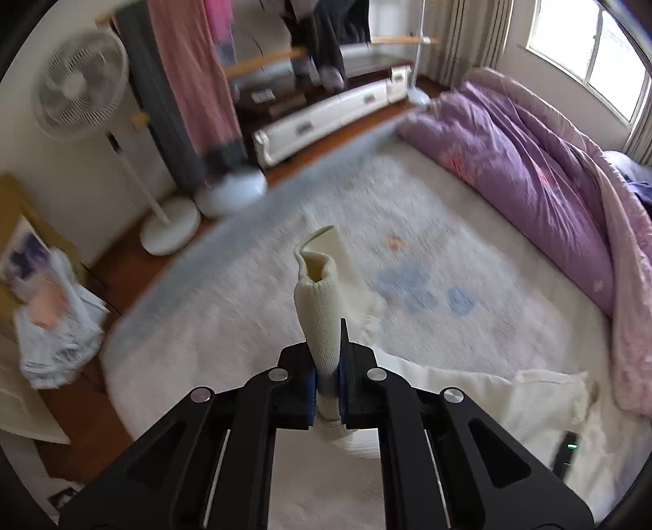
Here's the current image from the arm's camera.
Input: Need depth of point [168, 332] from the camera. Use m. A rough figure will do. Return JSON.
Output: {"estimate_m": 0.37}
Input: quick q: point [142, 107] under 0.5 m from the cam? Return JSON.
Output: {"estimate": false}
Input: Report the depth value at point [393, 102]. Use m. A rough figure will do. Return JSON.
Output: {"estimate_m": 1.66}
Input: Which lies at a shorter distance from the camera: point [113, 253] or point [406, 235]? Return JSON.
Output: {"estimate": "point [406, 235]"}
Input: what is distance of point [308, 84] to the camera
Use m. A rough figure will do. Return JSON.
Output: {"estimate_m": 1.15}
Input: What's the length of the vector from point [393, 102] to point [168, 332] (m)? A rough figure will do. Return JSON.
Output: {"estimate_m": 2.08}
